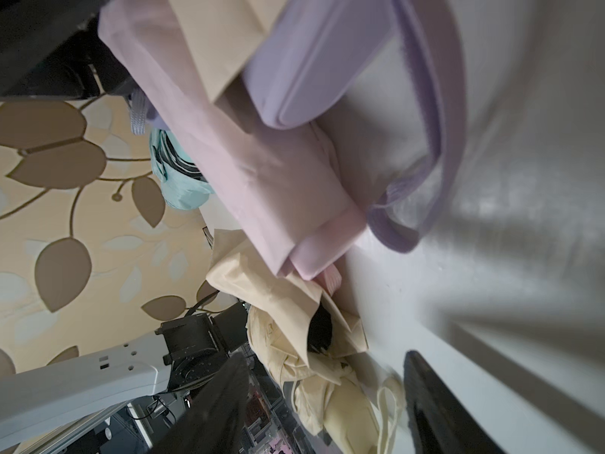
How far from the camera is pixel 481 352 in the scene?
0.264 ft

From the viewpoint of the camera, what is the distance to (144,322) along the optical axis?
28.00 inches

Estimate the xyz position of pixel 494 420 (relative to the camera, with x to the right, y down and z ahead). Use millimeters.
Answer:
(70, 66, 88)

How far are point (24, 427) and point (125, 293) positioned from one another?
396mm

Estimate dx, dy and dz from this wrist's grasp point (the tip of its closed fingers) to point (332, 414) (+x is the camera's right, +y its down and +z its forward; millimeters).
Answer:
(11, 58, 61)

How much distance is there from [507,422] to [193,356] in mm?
397

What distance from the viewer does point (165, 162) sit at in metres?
0.264

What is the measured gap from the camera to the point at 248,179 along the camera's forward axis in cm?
8.0

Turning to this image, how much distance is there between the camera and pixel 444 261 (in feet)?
0.255

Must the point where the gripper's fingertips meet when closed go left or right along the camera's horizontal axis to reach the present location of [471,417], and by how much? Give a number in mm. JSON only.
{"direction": "right", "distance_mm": 33}

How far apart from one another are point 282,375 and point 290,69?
193 millimetres

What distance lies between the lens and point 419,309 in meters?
0.096

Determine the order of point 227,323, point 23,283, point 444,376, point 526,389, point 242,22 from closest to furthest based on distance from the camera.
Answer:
point 242,22 < point 526,389 < point 444,376 < point 227,323 < point 23,283

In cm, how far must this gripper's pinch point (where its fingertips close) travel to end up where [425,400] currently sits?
3.7

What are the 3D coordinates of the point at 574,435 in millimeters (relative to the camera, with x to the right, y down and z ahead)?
(76, 55, 66)

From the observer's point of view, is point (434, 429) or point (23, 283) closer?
point (434, 429)

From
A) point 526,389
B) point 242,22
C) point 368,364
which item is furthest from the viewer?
point 368,364

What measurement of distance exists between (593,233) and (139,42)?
0.418 feet

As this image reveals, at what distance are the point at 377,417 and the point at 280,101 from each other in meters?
0.179

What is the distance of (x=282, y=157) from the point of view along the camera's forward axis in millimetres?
81

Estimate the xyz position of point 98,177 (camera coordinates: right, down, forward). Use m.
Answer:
(-0.414, -0.095, 0.554)

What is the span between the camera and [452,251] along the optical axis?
0.243ft

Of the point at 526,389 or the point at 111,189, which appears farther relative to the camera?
the point at 111,189

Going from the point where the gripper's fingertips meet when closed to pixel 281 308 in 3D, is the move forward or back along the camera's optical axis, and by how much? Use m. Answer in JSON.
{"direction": "forward", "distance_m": 0.050}

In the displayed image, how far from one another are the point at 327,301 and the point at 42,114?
24.33 inches

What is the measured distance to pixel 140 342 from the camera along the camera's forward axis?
1.262ft

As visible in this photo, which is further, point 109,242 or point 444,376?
point 109,242
